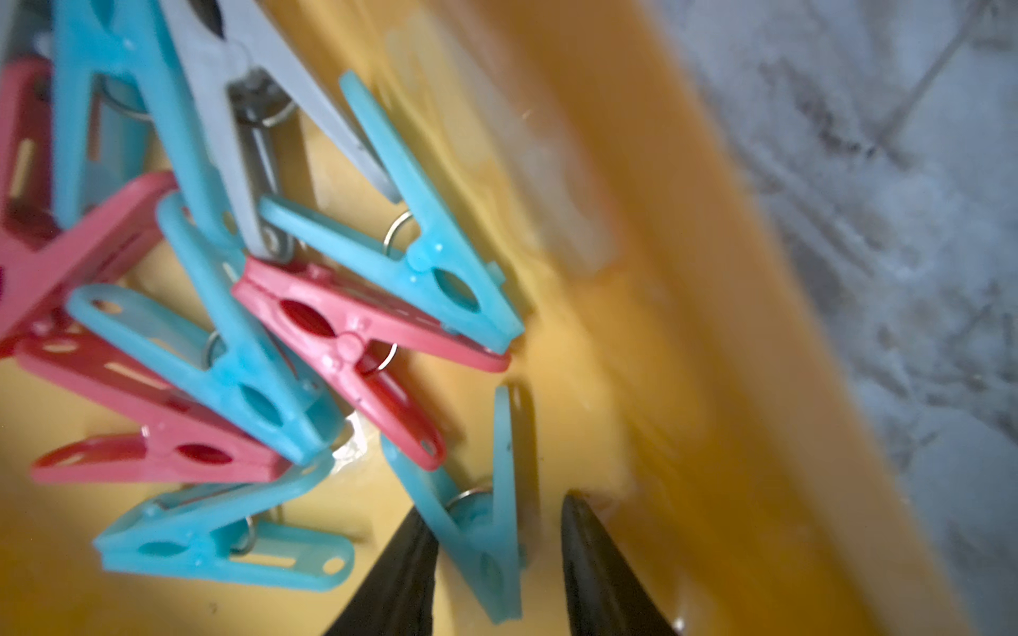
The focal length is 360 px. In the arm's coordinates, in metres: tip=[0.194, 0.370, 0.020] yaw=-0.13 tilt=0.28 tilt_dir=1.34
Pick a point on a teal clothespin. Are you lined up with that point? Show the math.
Teal clothespin: pixel (468, 518)
Where the gripper would land: (504, 519)
Error right in the image ≈ -0.010 m
Error up in the image ≈ 0.006 m
Image right, in the arm's axes = (cos(yaw), sin(yaw)) = (cos(-0.13), sin(-0.13)) = (0.992, -0.130)
Image up, in the arm's axes = (-sin(yaw), cos(yaw)) = (0.130, 0.992)
Move = error right · image right + error up · image up = -0.010 · (0.992, -0.130) + 0.006 · (0.130, 0.992) = (-0.009, 0.007) m
Target = tip + move = (0.194, 0.370) + (-0.009, 0.007) = (0.185, 0.377) m
Distance to move = √((-0.009)² + 0.007²) = 0.011 m
Lined up (within 0.02 m)? 0.011 < 0.02, so yes
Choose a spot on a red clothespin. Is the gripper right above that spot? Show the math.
Red clothespin: pixel (326, 314)
Where the gripper would land: (504, 519)
Error right in the image ≈ -0.037 m
Error up in the image ≈ 0.055 m
Image right, in the arm's axes = (cos(yaw), sin(yaw)) = (cos(-0.13), sin(-0.13)) = (0.992, -0.130)
Image up, in the arm's axes = (-sin(yaw), cos(yaw)) = (0.130, 0.992)
Move = error right · image right + error up · image up = -0.037 · (0.992, -0.130) + 0.055 · (0.130, 0.992) = (-0.030, 0.059) m
Target = tip + move = (0.194, 0.370) + (-0.030, 0.059) = (0.164, 0.429) m
Distance to move = √((-0.030)² + 0.059²) = 0.066 m
Lined up (within 0.02 m)? 0.066 ≥ 0.02, so no
